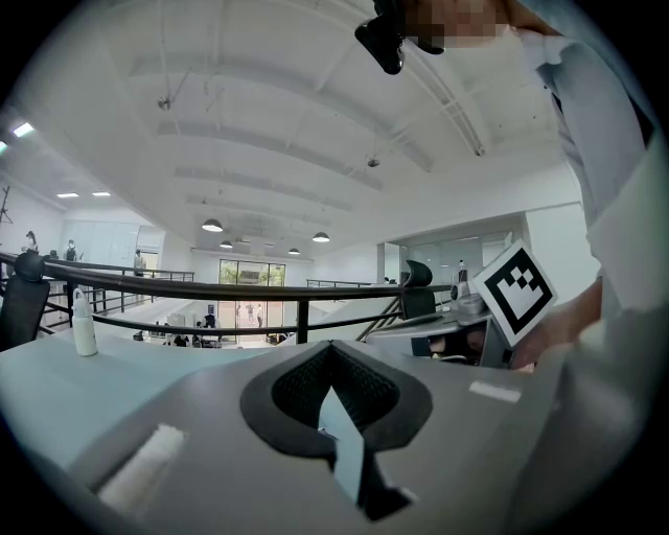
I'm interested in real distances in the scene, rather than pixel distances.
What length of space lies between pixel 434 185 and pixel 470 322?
4.04 metres

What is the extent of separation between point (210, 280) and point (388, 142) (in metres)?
7.67

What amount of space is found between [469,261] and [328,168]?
14.825 feet

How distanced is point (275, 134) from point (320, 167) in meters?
1.31

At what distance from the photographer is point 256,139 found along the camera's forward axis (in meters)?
2.56

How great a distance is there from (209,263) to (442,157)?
8556 millimetres

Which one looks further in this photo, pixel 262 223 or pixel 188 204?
pixel 262 223

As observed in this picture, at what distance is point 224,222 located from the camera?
18.093 feet

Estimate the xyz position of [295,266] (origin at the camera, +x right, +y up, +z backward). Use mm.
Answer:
(-1537, -120, -7101)

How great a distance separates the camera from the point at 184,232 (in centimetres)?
448.6

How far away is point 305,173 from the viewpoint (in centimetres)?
375.7

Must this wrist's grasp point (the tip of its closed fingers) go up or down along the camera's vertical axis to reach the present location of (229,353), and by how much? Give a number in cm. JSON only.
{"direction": "down", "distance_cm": 30.3}

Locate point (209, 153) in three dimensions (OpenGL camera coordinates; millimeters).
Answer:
(-2695, 2520, -2617)

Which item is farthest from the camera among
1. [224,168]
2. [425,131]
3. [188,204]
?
[188,204]

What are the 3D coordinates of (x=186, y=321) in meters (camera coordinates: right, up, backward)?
(-6.012, -2.415, -5.128)

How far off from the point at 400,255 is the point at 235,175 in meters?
5.65

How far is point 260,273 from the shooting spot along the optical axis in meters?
6.74

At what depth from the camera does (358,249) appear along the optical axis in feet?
17.30

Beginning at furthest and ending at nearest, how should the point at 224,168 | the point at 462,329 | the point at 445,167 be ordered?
the point at 224,168, the point at 445,167, the point at 462,329

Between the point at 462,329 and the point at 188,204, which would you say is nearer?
the point at 462,329

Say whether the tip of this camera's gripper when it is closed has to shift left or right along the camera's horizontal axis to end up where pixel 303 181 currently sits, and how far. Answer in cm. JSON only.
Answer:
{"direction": "left", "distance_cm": 71.1}

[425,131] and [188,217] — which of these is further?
[188,217]

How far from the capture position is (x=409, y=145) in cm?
248.1

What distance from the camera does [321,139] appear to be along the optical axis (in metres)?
2.68

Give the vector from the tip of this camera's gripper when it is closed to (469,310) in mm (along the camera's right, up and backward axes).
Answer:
(125, 9, -7)

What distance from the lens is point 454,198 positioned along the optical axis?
2.57 meters

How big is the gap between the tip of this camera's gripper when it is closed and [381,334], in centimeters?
7.8
